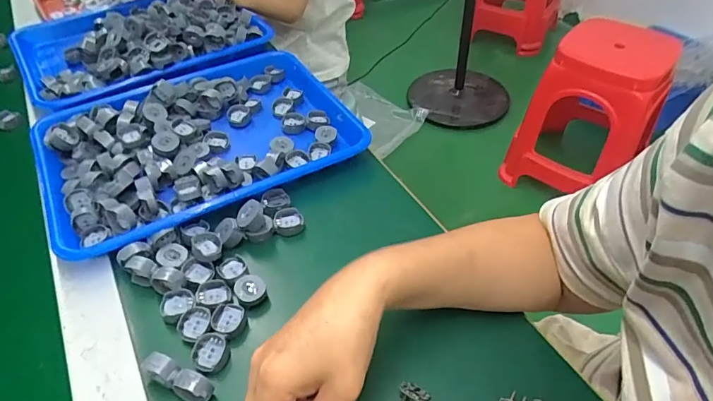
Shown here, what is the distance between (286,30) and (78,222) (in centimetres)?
57.4

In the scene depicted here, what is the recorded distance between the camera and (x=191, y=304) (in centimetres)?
40.4

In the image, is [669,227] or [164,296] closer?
[669,227]

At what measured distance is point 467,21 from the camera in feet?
5.41

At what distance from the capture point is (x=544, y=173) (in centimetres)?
142.1

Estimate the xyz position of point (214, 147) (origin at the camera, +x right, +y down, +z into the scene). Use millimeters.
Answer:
(-161, -60, 532)

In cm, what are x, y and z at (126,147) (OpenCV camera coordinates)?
(-24.9, -5.7, 51.0)

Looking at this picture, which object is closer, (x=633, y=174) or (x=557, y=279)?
(x=633, y=174)

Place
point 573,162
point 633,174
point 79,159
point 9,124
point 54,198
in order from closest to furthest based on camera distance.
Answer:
point 633,174, point 54,198, point 79,159, point 9,124, point 573,162

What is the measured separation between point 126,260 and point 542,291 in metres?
0.36

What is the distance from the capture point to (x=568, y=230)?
36.1 centimetres

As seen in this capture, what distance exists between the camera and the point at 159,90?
553 millimetres

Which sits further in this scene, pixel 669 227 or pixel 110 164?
pixel 110 164

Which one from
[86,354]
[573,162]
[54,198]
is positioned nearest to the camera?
[86,354]

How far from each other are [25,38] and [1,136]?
18.3 cm

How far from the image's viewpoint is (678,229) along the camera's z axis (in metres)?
0.26

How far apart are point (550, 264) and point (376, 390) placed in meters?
0.18

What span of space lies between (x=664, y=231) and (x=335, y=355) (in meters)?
0.20

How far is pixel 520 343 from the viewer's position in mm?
389

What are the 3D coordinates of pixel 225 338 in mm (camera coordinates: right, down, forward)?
(-106, 111, 380)

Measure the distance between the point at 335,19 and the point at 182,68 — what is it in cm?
39.8

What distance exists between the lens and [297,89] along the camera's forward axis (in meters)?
0.63

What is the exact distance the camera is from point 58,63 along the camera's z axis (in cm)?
68.7
